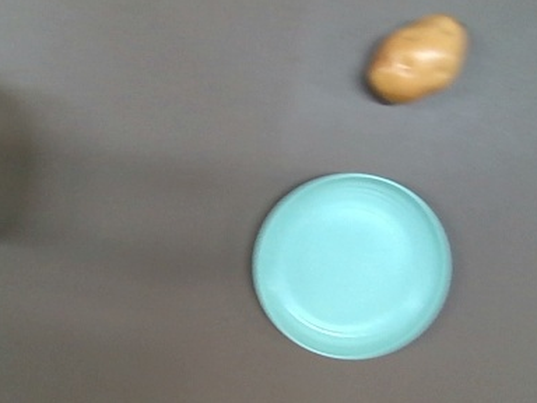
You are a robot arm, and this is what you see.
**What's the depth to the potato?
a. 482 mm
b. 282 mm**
a. 482 mm

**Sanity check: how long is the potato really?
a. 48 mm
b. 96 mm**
b. 96 mm

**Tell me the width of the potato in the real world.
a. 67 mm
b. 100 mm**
a. 67 mm

